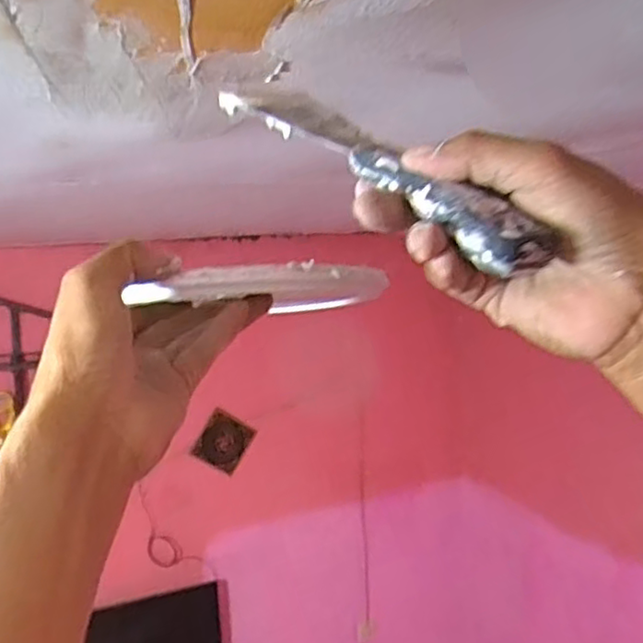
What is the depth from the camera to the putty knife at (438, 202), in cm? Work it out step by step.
Opposite edges: (259, 91), (543, 266)
Actual size across the view ~ 14.3 cm
Size in the image = sqrt((543 - 259)**2 + (266 - 91)**2) = 334 px
Focal length ~ 670 px
Depth = focal length * actual size / size in the image = 670 * 14.3 / 334 = 28.7 cm
